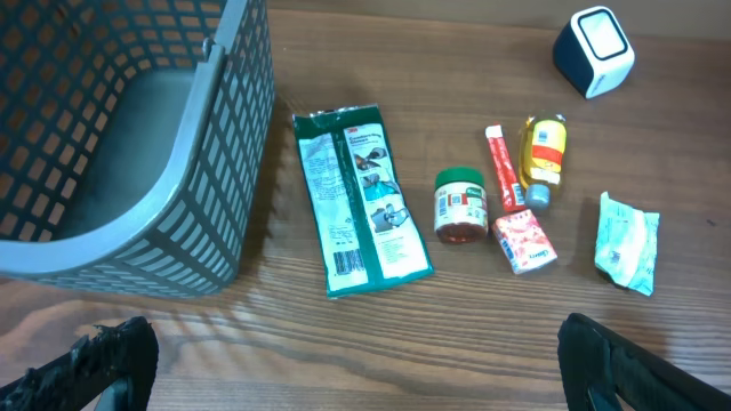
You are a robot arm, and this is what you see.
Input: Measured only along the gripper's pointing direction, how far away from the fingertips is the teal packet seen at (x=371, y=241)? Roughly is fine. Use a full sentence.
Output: In the gripper's forward direction, the gap from the tips to the teal packet seen at (x=371, y=241) measures 35 centimeters.
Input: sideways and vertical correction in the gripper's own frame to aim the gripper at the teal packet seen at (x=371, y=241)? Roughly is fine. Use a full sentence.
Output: Aligning the claw with the teal packet seen at (x=371, y=241) in the end effector's frame takes 1 centimeter to the right and 18 centimeters down.
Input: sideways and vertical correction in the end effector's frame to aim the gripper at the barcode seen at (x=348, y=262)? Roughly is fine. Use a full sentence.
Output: The in-plane displacement from the gripper axis to the barcode seen at (x=348, y=262) amounts to 2 centimeters left and 20 centimeters down.
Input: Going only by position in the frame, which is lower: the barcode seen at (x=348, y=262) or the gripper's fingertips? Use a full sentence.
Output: The gripper's fingertips are lower in the frame.
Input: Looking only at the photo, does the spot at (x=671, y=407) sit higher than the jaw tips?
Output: No.
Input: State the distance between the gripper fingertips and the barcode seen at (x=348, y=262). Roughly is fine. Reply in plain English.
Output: Straight-line range from the fingertips to the barcode seen at (x=348, y=262): 38 centimeters.
